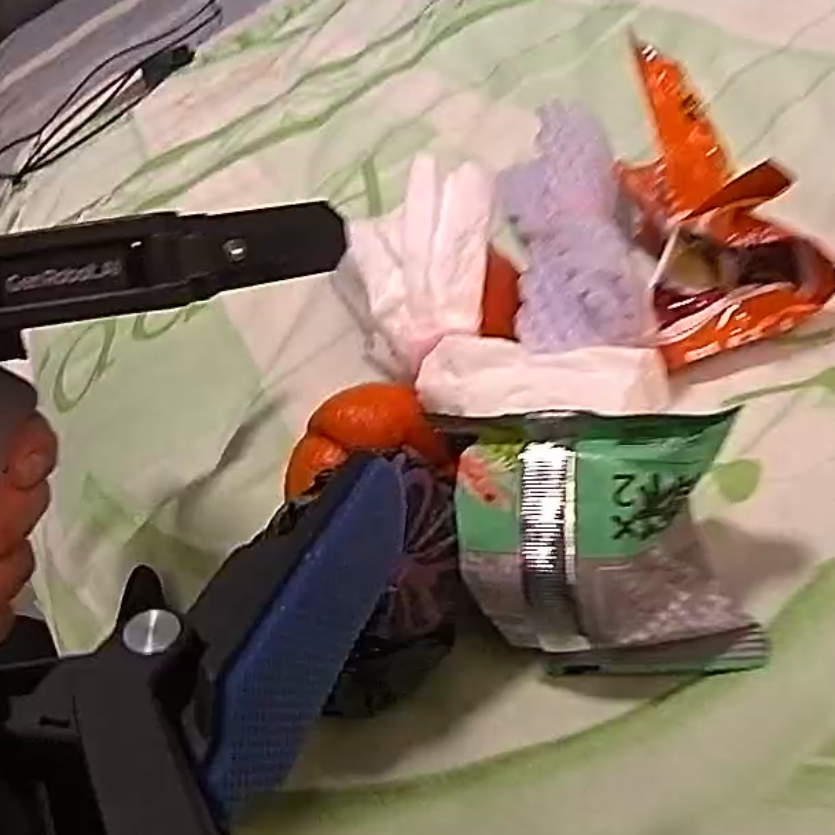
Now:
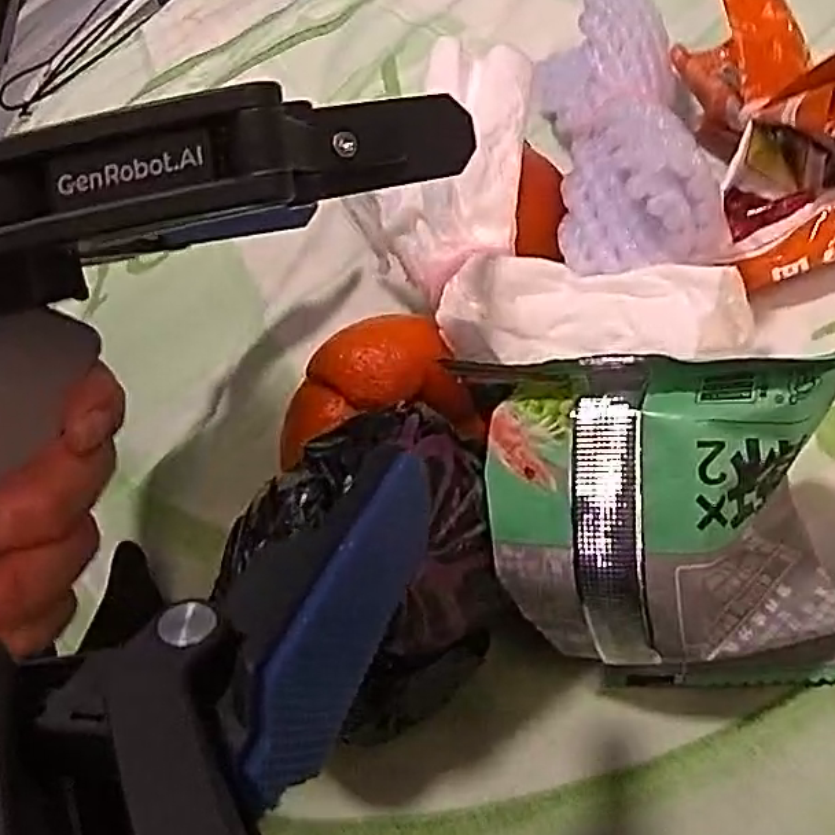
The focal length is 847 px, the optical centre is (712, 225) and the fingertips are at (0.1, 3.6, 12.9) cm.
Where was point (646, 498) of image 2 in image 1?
[577, 517]
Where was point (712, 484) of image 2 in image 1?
[623, 506]
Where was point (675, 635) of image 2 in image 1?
[596, 621]
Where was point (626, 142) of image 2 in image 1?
[572, 247]
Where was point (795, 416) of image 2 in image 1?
[688, 458]
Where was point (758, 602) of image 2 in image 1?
[663, 602]
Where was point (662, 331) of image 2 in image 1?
[594, 399]
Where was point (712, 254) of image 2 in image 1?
[637, 339]
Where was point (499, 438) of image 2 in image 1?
[466, 472]
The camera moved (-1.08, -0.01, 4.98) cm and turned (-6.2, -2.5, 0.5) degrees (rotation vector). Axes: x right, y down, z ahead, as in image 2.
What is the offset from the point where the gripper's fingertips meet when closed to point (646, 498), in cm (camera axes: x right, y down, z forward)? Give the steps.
Same point in image 1: (577, 517)
Lens distortion: too large to triangulate
Depth by eye ≈ 13.3 cm
Right of the camera ≈ -1.1 cm
Down from the camera ≈ 4.5 cm
Offset = (right, down, depth) − fingertips = (-1.1, 4.5, 13.3) − (0.1, 3.6, 12.9) = (-1.2, 0.9, 0.4) cm
Is that point where the fingertips would close? yes
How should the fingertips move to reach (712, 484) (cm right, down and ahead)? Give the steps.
Same point in image 1: (623, 506)
Lens distortion: too large to triangulate
Depth by eye ≈ 13.3 cm
Right of the camera = (x − centre x) × depth ÷ focal length = (712 − 712) × 13.3 ÷ 847 = 0.0 cm
Down from the camera = (y − centre y) × depth ÷ focal length = (484 − 225) × 13.3 ÷ 847 = 4.1 cm
Offset = (right, down, depth) − fingertips = (0.0, 4.1, 13.3) − (0.1, 3.6, 12.9) = (-0.1, 0.5, 0.4) cm
Is that point where the fingertips would close? yes
